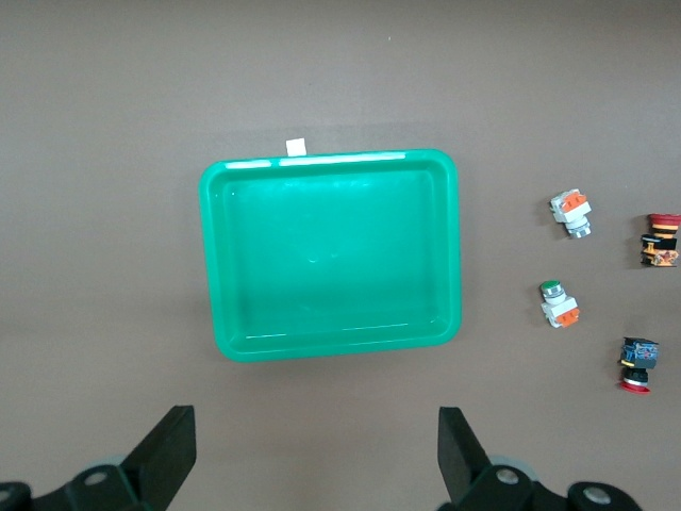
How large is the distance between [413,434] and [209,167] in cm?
47.3

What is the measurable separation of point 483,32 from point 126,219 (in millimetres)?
533

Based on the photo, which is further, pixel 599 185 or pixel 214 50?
pixel 599 185

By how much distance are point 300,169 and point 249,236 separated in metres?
0.113

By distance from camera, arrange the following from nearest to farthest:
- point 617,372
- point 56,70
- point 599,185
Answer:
point 56,70
point 599,185
point 617,372

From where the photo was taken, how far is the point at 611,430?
636 millimetres

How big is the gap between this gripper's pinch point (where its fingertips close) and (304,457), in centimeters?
49.7

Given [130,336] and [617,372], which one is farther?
[617,372]

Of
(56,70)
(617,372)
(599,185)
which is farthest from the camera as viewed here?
(617,372)

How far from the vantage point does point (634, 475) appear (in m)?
0.649

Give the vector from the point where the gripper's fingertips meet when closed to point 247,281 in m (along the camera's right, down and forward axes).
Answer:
(-0.121, -0.033, 0.397)

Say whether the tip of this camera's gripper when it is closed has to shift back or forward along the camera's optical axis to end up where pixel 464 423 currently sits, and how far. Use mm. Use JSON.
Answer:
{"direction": "back", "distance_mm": 28}

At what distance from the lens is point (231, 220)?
1.801 feet

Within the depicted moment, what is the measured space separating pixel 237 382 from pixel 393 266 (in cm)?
27.3

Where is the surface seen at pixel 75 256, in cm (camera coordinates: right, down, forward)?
(-35.5, -0.5, 54.1)

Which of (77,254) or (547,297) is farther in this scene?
(547,297)

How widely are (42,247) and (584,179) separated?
2.443 feet

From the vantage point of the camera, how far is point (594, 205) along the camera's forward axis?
0.585 m

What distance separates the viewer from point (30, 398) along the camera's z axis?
1.842 feet

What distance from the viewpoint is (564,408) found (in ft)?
2.048

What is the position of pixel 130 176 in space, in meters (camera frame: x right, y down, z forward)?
(-0.277, -0.109, 0.532)

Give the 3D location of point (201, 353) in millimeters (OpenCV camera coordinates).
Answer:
(-197, 130, 571)

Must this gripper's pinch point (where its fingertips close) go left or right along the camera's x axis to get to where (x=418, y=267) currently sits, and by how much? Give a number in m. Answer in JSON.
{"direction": "right", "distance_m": 0.115}

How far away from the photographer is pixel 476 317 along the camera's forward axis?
0.595m

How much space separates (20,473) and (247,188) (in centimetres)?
51.0

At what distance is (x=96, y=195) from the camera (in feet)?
1.747

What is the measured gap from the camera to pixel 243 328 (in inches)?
22.42
